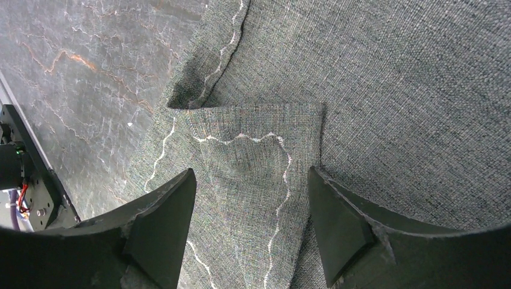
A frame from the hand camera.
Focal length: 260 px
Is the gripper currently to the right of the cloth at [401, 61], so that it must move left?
no
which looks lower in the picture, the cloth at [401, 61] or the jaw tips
the jaw tips
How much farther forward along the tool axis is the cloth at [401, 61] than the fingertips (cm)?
3.0 cm
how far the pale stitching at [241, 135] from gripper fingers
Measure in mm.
25 mm
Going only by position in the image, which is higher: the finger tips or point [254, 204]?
the finger tips
